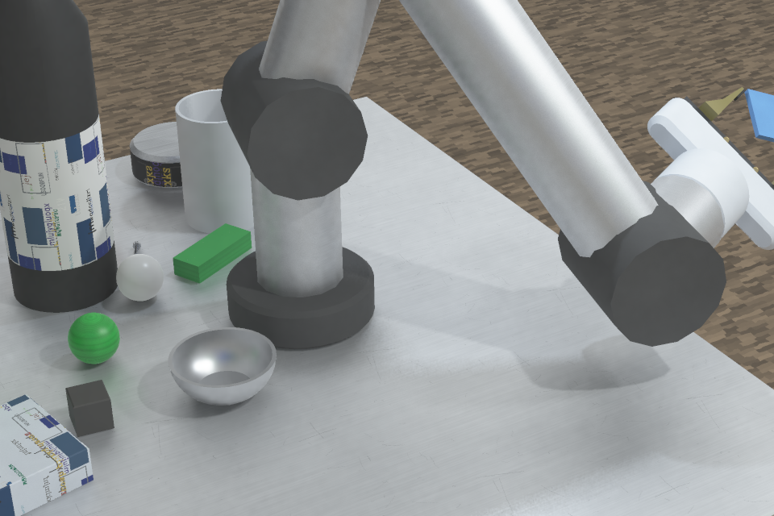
<question>Guess how far the bowl at column 222, row 364 is from the lens. Reply in plain English.</question>
<answer>Roughly 1.16 m.</answer>
<question>Guess how far the block at column 212, row 253 is from the lens. Reply in plain English.</question>
<answer>Roughly 1.28 m.</answer>
<question>Guess how far the mug at column 212, row 165 is from the lens. Reply in plain English.</question>
<answer>Roughly 1.31 m.</answer>
<question>Guess how far the ball at column 93, row 338 is from the lens. Reply in plain English.</question>
<answer>Roughly 1.15 m.</answer>
<question>Guess how far point column 239, row 285 is from the lens. Reply in plain English.</question>
<answer>Roughly 1.20 m.</answer>
<question>Guess how far point column 289, row 279 is from the lens. Reply in plain English.</question>
<answer>Roughly 1.18 m.</answer>
<question>please estimate depth for point column 343, row 224
Reply in plain English.</question>
<answer>It's roughly 1.36 m from the lens.</answer>
